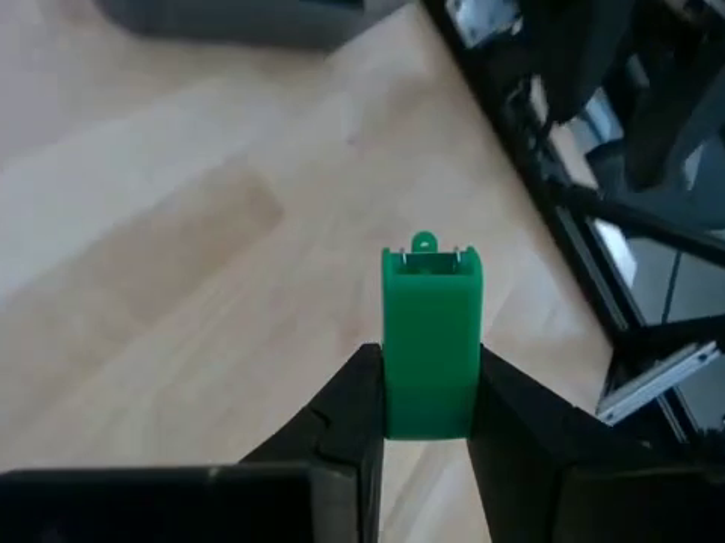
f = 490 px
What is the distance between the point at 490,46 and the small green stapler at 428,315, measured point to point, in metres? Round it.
~0.47 metres
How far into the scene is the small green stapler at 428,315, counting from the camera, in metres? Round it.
~0.09 metres
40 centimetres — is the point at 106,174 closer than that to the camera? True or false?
true
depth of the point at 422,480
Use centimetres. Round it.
~34 centimetres
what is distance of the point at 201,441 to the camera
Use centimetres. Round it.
~25 centimetres
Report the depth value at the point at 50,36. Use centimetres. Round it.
~24 centimetres
